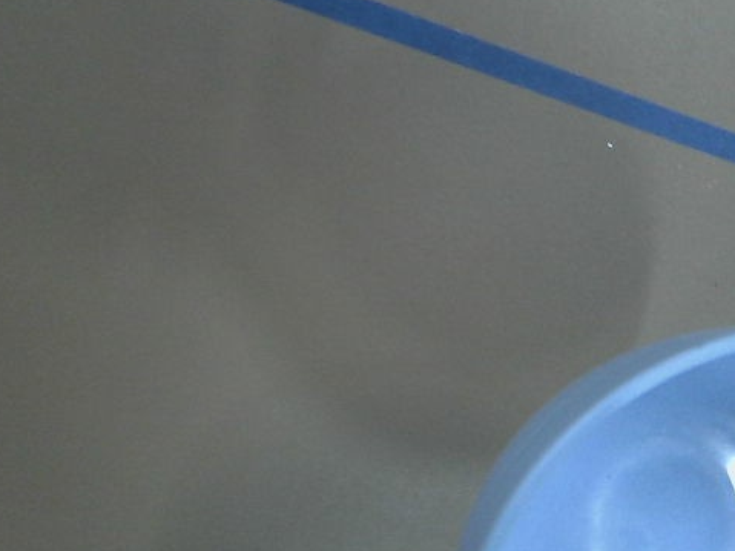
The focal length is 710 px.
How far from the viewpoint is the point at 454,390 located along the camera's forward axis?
24.7 cm

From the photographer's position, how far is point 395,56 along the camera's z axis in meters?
0.226

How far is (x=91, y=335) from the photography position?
22.9 cm

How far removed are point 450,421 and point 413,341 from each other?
32mm

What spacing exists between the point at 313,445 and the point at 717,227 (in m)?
0.162

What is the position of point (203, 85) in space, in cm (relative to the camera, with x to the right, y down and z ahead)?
(-5.1, -5.9, 22.1)

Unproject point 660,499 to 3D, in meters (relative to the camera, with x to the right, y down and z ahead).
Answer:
(0.082, 0.063, 0.199)

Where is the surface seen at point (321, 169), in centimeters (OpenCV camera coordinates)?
(-1.5, -3.4, 22.9)

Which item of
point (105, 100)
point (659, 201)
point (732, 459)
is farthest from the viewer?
point (659, 201)

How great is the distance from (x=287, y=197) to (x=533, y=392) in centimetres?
10.9

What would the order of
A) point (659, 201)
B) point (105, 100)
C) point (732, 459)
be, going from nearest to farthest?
point (732, 459) < point (105, 100) < point (659, 201)

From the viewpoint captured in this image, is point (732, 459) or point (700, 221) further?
point (700, 221)

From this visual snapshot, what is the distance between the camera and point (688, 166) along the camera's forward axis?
24.4 centimetres

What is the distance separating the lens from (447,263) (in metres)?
0.239

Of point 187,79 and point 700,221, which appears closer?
point 187,79

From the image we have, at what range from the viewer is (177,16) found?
21.7 cm

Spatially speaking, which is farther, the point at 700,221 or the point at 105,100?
the point at 700,221

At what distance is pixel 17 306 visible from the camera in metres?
0.225

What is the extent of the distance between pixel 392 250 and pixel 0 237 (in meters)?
0.121

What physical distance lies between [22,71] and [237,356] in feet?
0.356

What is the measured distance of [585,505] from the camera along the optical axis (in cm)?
19.5

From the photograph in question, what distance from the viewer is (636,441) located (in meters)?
0.196

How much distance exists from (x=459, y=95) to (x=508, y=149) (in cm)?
2.4
